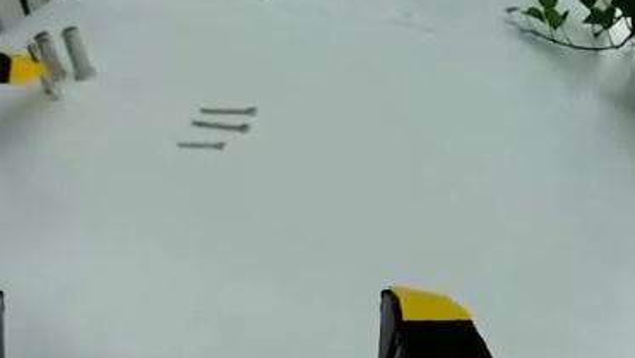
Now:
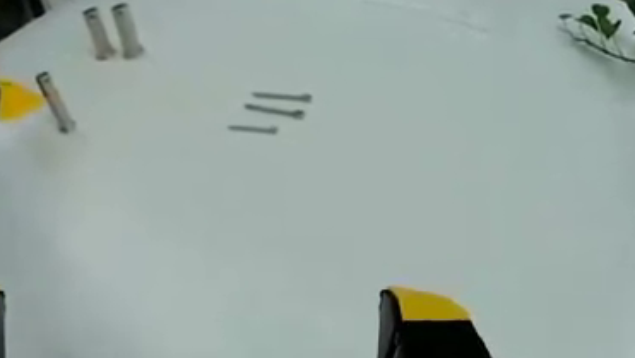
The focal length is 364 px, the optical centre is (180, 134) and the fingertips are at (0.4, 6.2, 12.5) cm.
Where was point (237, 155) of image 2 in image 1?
[188, 171]
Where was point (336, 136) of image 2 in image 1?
[286, 146]
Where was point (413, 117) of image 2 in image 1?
[360, 122]
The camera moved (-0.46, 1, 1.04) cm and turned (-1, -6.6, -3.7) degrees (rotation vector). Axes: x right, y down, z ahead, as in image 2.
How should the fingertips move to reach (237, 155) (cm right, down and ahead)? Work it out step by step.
In image 1: (188, 171)
Lens distortion: small
Without the rotation = (188, 171) rotated by (1, 6.6, 3.7) degrees = (228, 167)
Parallax in y = 167 - 155 = 12 px
Pixels from centre = 167 - 134 = 33 px
Depth = (focal length * move down - pixels from centre * move ahead) / parallax = (364 * 1 - 33 * 1.04) / 12 = (364 - 34.32) / 12 = 329.68 / 12 = 27.5 cm
Right of the camera = (x - centre x) * depth / focal length = (237 - 180) * 27.5 / 364 = 4.3 cm
Down from the camera = (y - centre y) * depth / focal length = (155 - 134) * 27.5 / 364 = 1.6 cm
From the fingertips = (right, down, depth) - fingertips = (4.3, 1.6, 27.5) - (0.4, 6.2, 12.5) = (3.9, -4.6, 15.0) cm
Between the fingers? no
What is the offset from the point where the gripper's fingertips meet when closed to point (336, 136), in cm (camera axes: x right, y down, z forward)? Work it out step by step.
In image 1: (286, 146)
Lens distortion: too large to triangulate
Depth ~ 25.9 cm
Right of the camera ~ 11.8 cm
Down from the camera ~ 0.1 cm
From the fingertips = (right, down, depth) - fingertips = (11.8, 0.1, 25.9) - (0.4, 6.2, 12.5) = (11.4, -6.1, 13.4) cm
Between the fingers? no
